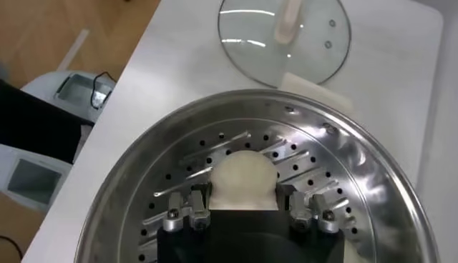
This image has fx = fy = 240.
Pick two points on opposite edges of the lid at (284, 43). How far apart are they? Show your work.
Real span ≈ 26.8 cm
Opposite edges: (222, 43), (349, 43)
Apparent span = 349 - 222 = 127 px
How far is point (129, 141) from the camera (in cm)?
42.2
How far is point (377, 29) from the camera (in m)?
0.516
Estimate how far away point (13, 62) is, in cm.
126.2
